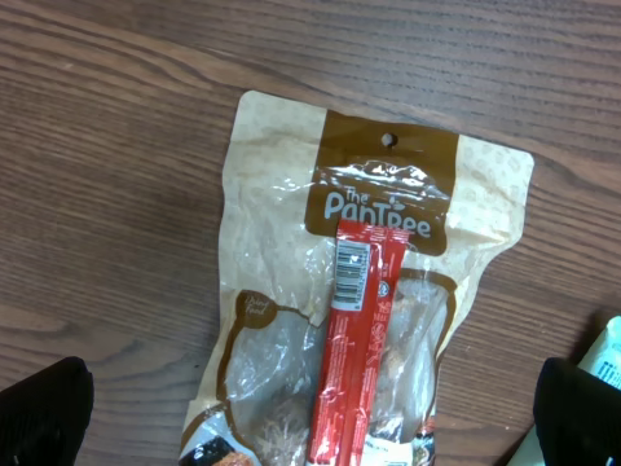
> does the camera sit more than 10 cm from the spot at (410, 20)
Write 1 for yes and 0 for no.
1
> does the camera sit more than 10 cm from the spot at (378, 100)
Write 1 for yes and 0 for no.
1
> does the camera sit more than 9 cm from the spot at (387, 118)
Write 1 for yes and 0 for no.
1
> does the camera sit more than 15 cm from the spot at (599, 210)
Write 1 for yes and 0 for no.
1
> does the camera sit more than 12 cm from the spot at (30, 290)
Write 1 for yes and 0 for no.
1
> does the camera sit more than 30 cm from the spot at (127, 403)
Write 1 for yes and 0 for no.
0
